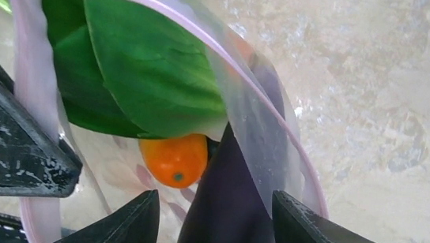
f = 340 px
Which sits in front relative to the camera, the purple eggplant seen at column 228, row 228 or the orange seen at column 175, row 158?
the purple eggplant
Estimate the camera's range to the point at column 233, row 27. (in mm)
around 414 millimetres
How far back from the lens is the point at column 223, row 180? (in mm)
around 154 millimetres
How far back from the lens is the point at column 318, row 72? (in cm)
around 42.1 centimetres
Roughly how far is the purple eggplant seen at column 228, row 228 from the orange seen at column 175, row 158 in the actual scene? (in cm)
around 12.1 centimetres
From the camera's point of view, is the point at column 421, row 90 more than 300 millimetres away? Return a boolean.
true
